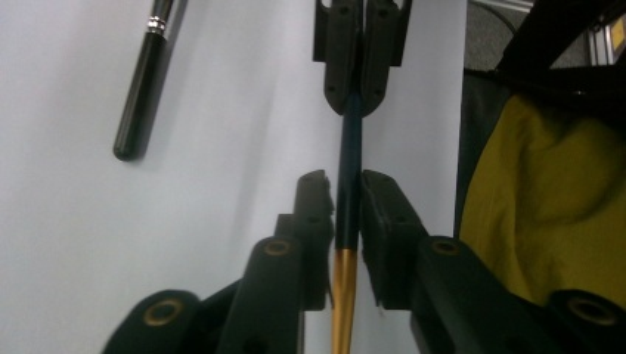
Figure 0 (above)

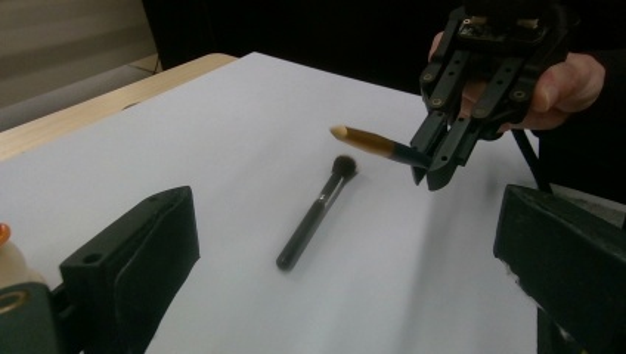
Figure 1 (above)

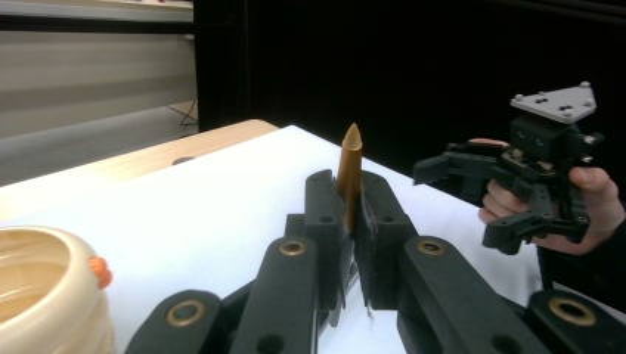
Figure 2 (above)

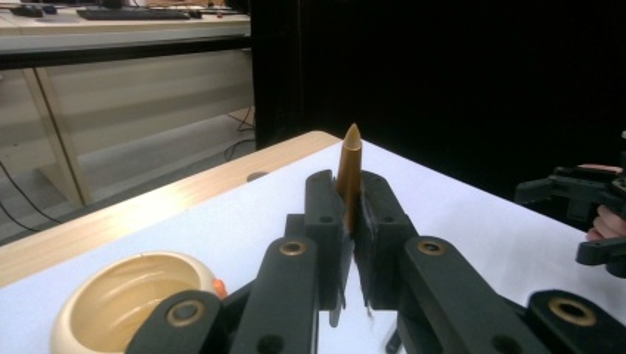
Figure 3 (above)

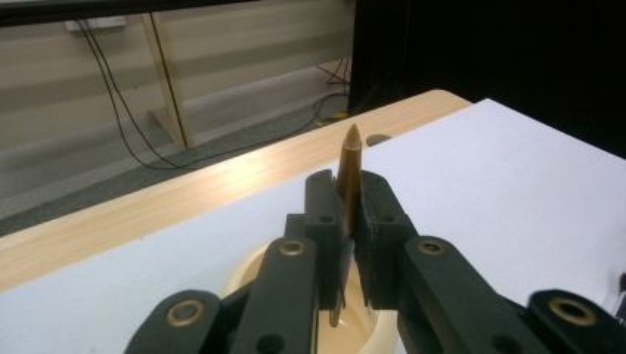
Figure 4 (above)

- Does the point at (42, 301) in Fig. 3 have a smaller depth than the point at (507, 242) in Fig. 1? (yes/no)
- no
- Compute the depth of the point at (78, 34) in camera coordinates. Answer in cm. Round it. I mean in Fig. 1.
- 133 cm
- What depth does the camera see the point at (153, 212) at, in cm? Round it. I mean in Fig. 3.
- 46 cm
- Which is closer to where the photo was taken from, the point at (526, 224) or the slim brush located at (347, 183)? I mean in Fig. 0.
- the slim brush located at (347, 183)
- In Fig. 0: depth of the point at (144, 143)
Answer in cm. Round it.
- 17 cm
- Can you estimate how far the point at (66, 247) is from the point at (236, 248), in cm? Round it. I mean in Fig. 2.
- 18 cm
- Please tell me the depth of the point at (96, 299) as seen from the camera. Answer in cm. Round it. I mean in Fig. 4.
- 26 cm
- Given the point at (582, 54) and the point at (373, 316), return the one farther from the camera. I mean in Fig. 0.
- the point at (582, 54)
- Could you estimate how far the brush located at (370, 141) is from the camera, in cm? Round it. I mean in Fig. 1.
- 11 cm
